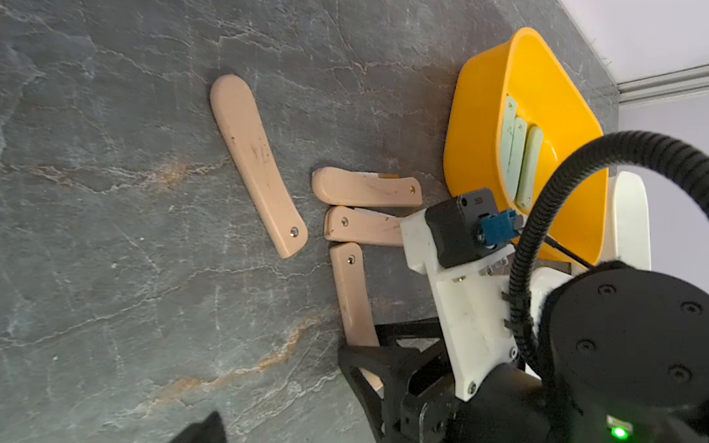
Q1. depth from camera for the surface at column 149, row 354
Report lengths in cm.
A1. about 22.9 centimeters

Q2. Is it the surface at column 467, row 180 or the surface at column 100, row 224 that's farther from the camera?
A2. the surface at column 467, row 180

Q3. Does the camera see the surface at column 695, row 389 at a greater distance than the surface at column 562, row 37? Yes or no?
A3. no

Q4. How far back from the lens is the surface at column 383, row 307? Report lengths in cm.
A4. about 32.9 centimeters

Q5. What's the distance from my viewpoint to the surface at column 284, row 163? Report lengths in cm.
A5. about 27.7 centimeters

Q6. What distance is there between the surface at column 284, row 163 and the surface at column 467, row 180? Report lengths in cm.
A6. about 15.1 centimeters

